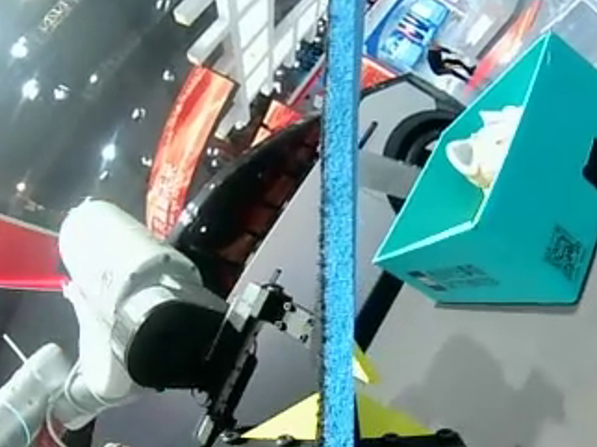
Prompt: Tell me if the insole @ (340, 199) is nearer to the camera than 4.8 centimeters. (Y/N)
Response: N

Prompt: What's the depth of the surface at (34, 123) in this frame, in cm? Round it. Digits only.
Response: 471

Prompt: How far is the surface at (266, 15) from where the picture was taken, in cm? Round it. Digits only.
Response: 713

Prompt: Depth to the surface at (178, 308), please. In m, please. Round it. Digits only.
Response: 0.24

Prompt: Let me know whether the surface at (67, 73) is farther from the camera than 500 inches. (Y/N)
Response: N

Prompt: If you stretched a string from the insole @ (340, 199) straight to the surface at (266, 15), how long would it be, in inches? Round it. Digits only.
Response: 324

